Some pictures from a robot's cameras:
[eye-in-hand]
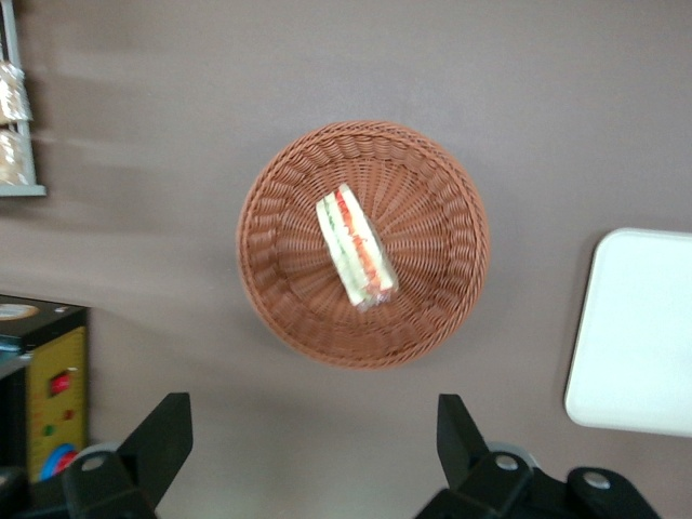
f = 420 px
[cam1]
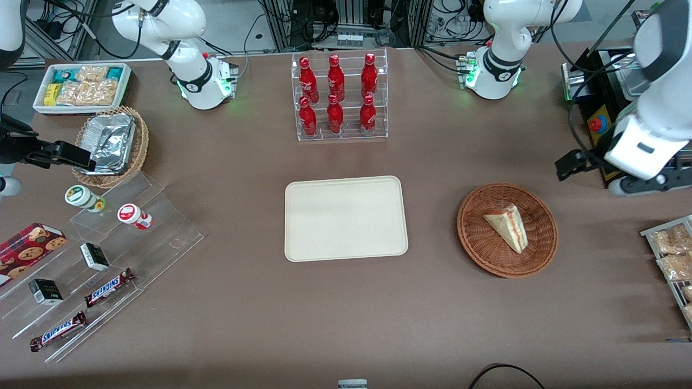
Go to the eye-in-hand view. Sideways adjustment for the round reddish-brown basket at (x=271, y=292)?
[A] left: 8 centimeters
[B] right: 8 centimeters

A

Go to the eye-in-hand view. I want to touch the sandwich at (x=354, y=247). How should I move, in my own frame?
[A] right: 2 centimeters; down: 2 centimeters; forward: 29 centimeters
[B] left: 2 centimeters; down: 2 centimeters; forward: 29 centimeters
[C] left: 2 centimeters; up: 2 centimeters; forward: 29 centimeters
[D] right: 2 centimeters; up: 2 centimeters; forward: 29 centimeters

D

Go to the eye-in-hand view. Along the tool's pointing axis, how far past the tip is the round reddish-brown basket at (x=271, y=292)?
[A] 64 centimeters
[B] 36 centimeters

B

